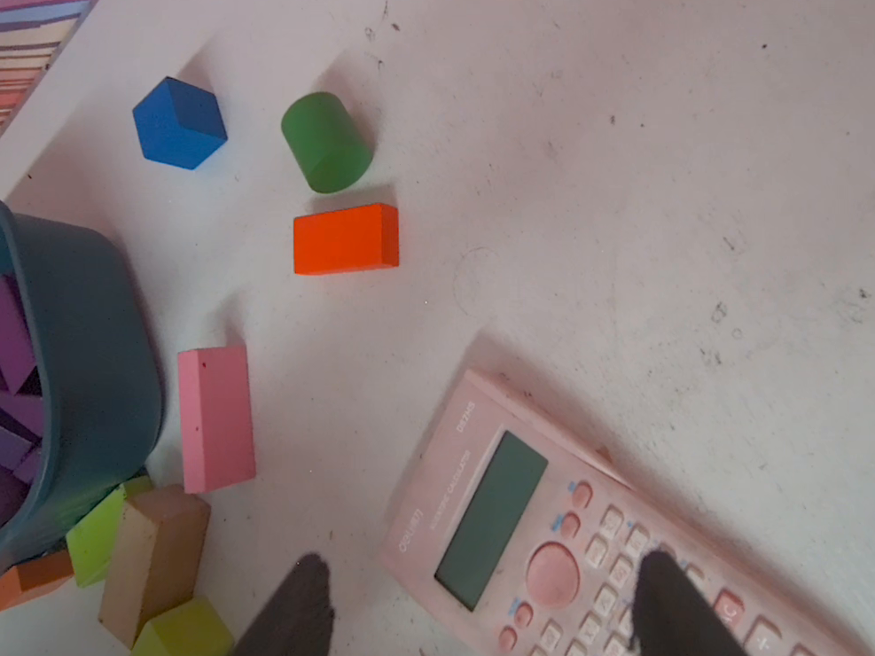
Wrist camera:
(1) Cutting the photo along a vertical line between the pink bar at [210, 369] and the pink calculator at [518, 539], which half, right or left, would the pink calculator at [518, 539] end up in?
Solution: right
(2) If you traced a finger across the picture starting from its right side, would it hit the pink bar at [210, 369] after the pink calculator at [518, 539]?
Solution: yes
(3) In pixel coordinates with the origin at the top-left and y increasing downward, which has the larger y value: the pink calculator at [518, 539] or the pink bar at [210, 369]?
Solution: the pink calculator
